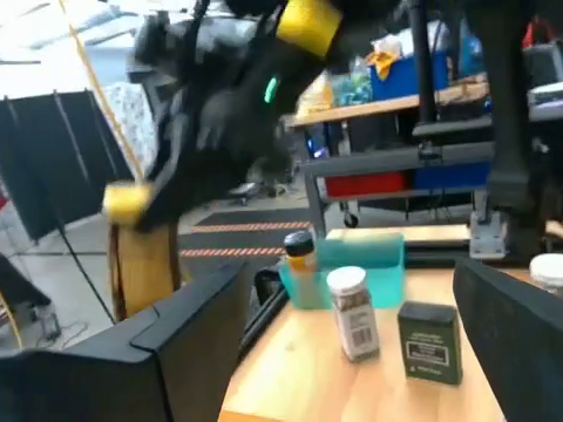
How long is the white-lidded spice jar at <345, 280> in actual size? -> I'd say 0.110 m.
What would you say the width of the white-lidded spice jar at <345, 280> is? -> About 0.045 m.
